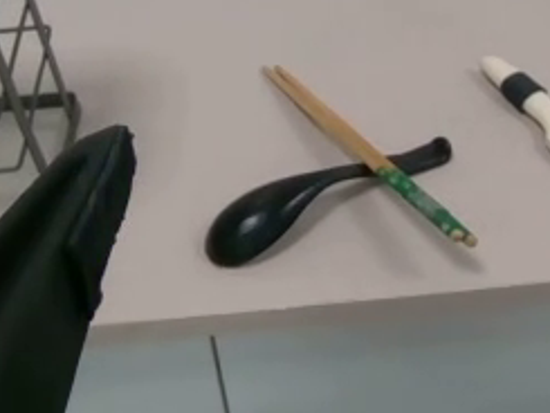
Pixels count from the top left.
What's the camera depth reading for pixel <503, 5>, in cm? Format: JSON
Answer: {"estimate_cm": 60.2}
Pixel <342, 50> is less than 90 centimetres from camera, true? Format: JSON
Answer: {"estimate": true}
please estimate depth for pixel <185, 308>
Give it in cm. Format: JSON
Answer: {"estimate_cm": 38.8}
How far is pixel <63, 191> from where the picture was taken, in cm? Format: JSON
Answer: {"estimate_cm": 11.4}
